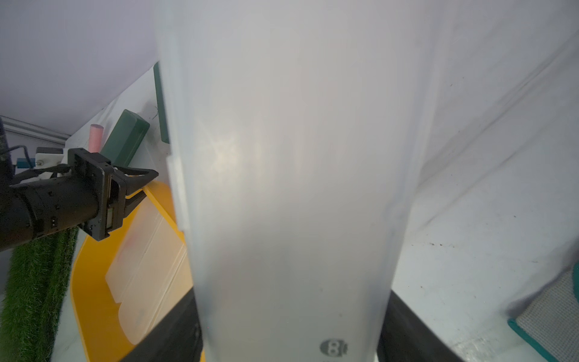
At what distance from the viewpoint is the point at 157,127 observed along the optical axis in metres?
0.461

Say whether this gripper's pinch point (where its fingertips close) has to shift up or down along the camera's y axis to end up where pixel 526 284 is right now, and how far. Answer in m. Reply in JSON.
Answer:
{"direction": "down", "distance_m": 0.037}

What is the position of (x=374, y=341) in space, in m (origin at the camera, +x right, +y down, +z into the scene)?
(0.033, 0.057, 0.076)

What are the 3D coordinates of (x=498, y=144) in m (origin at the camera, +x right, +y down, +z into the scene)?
(0.212, -0.030, 0.202)

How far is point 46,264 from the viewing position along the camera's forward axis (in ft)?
1.626

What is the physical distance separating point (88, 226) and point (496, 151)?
48.1 cm

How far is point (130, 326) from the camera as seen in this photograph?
1.092 feet

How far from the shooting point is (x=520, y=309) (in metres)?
0.176

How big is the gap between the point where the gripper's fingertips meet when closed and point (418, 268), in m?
0.183

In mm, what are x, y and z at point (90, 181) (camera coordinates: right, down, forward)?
(-241, 5, 250)

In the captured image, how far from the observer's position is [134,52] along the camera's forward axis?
1.672 ft

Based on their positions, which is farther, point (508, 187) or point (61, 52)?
point (61, 52)

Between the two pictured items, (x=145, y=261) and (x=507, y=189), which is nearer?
(x=507, y=189)

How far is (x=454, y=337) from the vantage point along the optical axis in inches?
7.47

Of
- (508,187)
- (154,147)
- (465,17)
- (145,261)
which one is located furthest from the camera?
(154,147)

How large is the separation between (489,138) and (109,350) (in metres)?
0.570

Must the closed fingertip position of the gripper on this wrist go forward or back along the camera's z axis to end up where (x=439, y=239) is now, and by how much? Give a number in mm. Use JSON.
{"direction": "forward", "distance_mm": 112}

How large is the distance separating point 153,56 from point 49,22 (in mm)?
182

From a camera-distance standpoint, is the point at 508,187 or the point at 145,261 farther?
the point at 145,261

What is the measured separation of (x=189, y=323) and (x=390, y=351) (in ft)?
0.245

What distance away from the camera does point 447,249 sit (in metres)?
0.203

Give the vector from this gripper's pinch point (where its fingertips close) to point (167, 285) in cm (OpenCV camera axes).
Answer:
(-18.6, 10.7, 22.1)

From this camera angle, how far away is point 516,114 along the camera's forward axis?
7.87 inches

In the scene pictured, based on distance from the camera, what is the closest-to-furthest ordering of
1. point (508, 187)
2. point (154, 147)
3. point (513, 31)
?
point (508, 187)
point (513, 31)
point (154, 147)

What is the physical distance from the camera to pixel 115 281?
0.373 m

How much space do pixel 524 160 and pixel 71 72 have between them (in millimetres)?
876

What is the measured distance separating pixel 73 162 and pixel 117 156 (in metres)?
0.189
